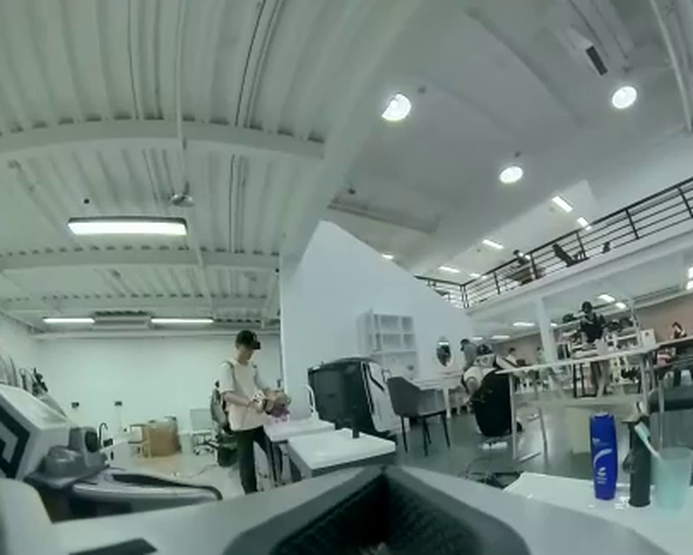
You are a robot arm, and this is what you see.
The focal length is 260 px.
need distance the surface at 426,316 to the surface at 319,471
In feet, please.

The segment joining the surface at 426,316 and the surface at 319,471 has a length of 12.9 ft.

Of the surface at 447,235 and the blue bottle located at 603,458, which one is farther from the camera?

From the camera's viewpoint, the farther of the blue bottle located at 603,458 and the surface at 447,235 is the surface at 447,235.

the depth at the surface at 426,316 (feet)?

The estimated depth of the surface at 426,316 from the camera is 14.6 ft.

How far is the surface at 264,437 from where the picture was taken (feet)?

The camera is separated from the surface at 264,437 by 6.3 ft.

